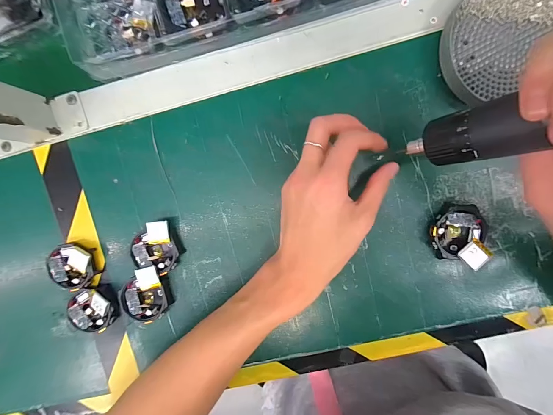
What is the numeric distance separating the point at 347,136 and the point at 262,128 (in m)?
0.089

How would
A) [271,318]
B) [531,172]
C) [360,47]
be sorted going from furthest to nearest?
[360,47] > [271,318] > [531,172]

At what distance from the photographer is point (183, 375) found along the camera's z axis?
0.245 m

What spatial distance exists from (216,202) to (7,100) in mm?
206

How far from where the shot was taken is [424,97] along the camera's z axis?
25.5 cm

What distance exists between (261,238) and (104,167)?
0.582 ft

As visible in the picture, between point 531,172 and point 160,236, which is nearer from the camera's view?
point 531,172

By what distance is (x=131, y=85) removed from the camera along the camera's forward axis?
10.82 inches

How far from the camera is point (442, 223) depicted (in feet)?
0.842

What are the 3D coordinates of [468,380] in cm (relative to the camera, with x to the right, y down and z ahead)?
(26.8, 24.0, 37.9)

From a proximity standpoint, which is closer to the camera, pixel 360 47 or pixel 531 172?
pixel 531 172

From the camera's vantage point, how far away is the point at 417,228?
0.267 m

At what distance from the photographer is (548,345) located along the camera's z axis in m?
1.039

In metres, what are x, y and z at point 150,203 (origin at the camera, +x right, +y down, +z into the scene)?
(-0.132, -0.004, 0.284)

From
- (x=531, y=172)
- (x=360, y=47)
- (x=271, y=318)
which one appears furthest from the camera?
(x=360, y=47)

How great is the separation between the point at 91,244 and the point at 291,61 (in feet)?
0.952

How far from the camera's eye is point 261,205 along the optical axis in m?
0.275

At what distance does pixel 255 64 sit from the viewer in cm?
26.2

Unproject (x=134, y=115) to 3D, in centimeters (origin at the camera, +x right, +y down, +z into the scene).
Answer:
(-14.4, -9.3, 27.7)

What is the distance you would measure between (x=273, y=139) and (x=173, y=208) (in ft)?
0.412

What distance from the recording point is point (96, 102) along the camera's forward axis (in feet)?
0.910

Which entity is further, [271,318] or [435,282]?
[435,282]

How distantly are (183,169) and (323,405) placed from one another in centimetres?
38.3
